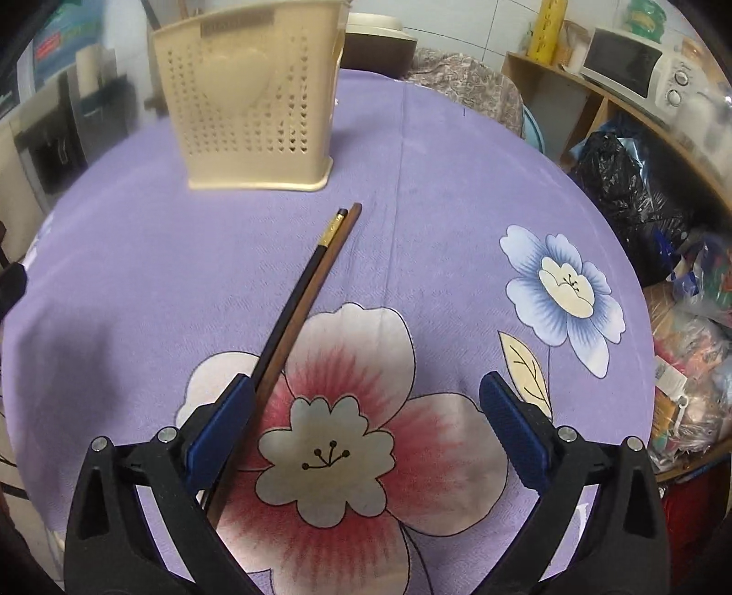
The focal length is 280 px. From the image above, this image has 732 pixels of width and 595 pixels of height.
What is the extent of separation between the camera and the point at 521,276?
0.614 feet

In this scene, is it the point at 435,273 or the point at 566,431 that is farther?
the point at 435,273

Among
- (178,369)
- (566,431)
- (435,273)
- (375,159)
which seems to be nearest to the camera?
(566,431)

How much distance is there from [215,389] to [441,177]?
0.835 ft

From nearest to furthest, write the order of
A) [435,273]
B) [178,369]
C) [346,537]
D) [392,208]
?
1. [346,537]
2. [178,369]
3. [435,273]
4. [392,208]

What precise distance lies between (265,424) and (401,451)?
0.210ft

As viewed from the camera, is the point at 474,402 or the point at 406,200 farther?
the point at 406,200

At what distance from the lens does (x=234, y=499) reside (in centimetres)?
9.0

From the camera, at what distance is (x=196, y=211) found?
0.623ft

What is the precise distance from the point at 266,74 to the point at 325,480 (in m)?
0.23

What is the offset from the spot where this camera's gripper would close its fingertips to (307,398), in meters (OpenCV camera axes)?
(-0.029, 0.012, -0.004)

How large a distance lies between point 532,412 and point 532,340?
92 millimetres

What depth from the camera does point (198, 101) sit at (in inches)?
5.53

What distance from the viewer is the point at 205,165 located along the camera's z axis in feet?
0.63

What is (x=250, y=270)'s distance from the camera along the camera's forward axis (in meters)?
0.16

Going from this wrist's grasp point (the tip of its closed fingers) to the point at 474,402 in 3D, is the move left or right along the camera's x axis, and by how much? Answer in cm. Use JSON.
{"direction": "right", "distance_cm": 5.5}

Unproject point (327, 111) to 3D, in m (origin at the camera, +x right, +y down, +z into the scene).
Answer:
(-0.028, -0.129, 0.167)

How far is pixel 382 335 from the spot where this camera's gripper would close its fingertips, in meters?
0.03

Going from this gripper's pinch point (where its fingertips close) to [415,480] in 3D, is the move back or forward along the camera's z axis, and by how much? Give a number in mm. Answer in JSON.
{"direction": "back", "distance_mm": 22}

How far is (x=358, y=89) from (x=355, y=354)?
46.6 cm

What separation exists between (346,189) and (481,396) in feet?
0.60

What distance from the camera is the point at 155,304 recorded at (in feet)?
0.46

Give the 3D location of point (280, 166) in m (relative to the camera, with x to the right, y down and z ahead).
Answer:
(-0.068, -0.101, 0.197)

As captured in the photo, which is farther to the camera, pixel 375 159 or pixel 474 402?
pixel 375 159

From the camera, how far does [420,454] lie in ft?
0.38

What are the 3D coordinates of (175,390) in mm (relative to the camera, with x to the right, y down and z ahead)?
(-98, 49, 115)

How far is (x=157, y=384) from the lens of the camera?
0.373 feet
